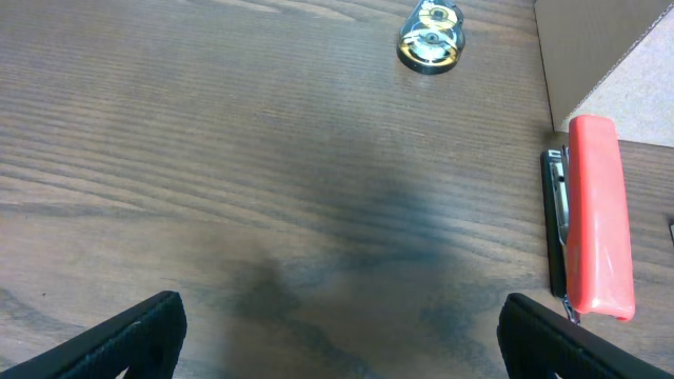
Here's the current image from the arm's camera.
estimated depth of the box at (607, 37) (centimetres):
18.2
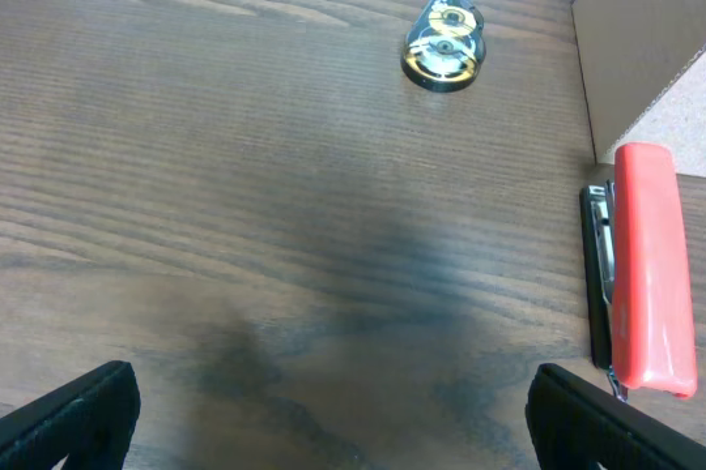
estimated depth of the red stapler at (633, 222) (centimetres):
16.4
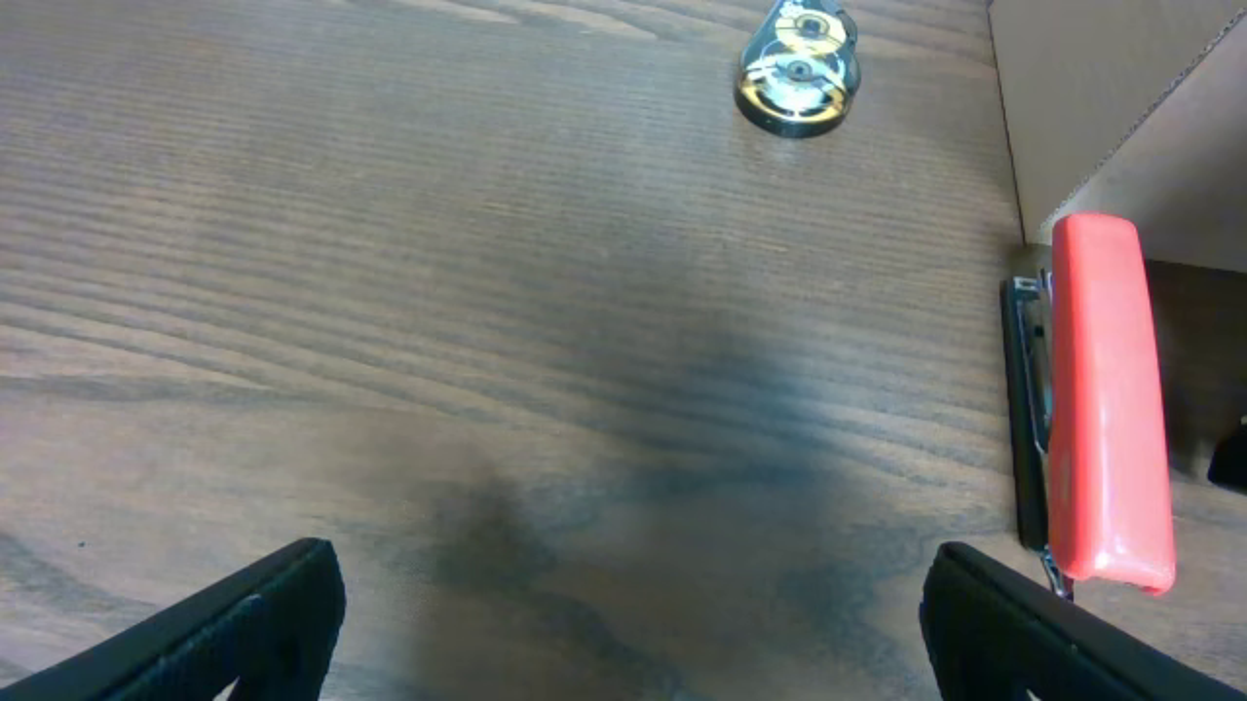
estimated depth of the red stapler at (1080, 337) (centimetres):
16.4
